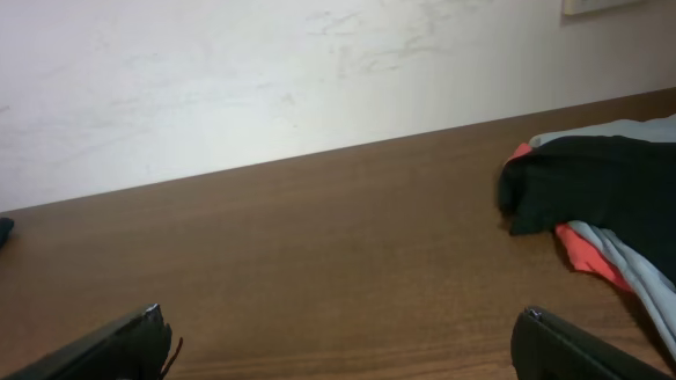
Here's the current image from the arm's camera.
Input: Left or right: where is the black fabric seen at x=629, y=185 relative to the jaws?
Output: right
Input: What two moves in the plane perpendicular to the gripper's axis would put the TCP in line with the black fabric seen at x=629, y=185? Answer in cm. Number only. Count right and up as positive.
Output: (26.2, -6.9)
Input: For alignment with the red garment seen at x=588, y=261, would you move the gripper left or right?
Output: right
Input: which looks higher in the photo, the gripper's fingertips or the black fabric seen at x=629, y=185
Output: the black fabric seen at x=629, y=185
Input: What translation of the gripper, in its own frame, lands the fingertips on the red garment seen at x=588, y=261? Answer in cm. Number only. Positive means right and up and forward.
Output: (20.2, -11.0, 18.0)
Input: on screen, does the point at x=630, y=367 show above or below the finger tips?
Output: below
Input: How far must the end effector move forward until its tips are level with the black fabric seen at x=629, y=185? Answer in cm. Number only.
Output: 23.8
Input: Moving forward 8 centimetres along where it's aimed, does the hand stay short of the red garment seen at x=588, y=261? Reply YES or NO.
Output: YES
